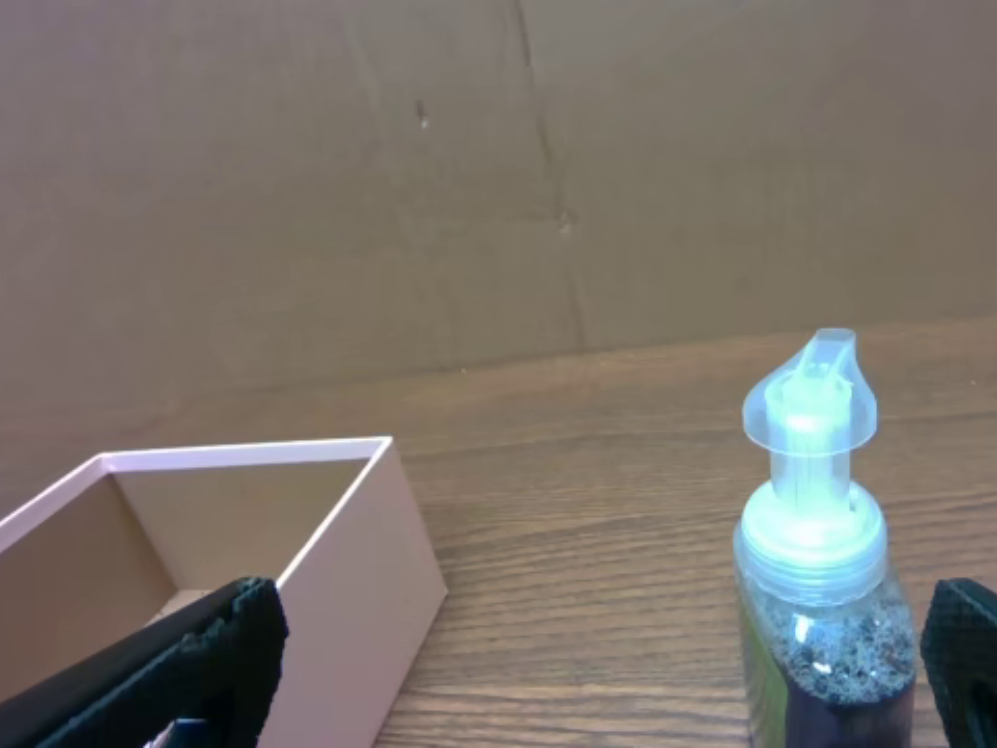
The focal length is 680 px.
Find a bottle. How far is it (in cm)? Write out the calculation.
Location: (823, 609)
Opposite edges: (734, 550), (885, 537)
Apparent span = √((885 - 734)² + (550 - 537)²) = 152 px
True span ≈ 4.5 cm
Depth = focal length · true span / apparent span = 680 · 4.5 / 152 = 20.1 cm
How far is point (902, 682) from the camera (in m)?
0.184
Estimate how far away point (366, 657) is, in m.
0.291
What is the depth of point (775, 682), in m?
0.199
